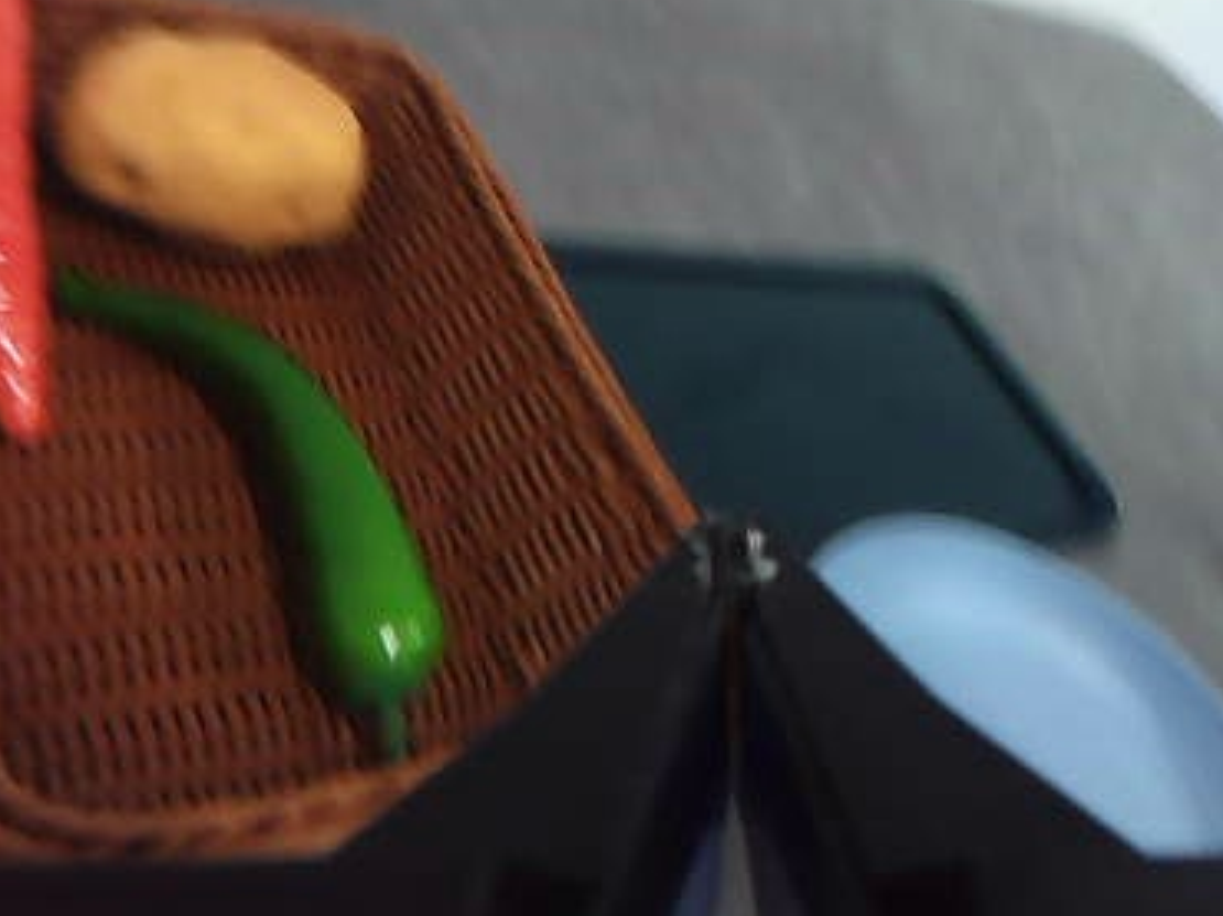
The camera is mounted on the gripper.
Question: what length is the potato
Answer: 9.0 cm

Question: Quick check: width of the potato?
Answer: 6.3 cm

Question: closer to camera: the potato or the pale blue plate?
Answer: the potato

